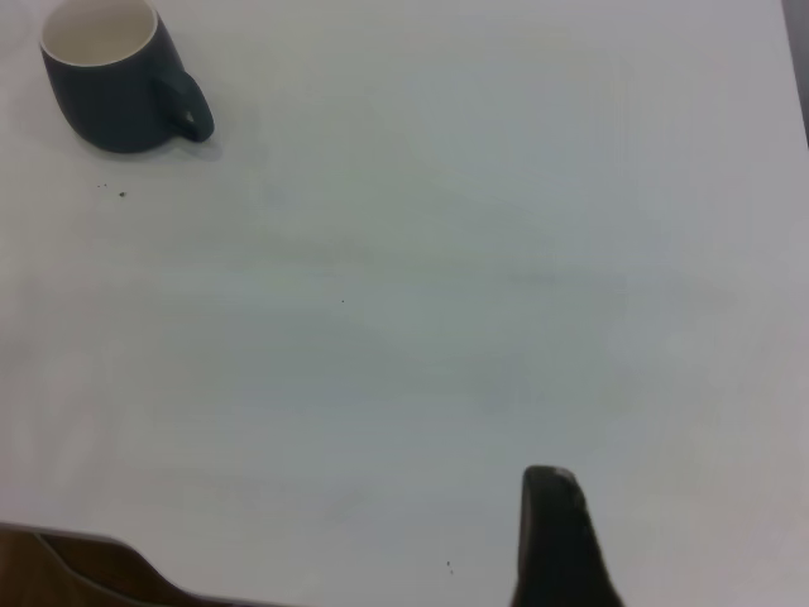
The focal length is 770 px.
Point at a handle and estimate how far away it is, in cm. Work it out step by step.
Position in the image: (183, 104)
Endpoints: (166, 113), (203, 97)
Span in pixels = sqrt((203 - 166)^2 + (113 - 97)^2) = 40 px
Actual span ≈ 3.0 cm
Depth = focal length * actual span / span in pixels = 770 * 3.0 / 40 = 57.8 cm
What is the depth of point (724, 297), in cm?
53.1
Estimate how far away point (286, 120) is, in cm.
60.5
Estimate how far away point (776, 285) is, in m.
0.536
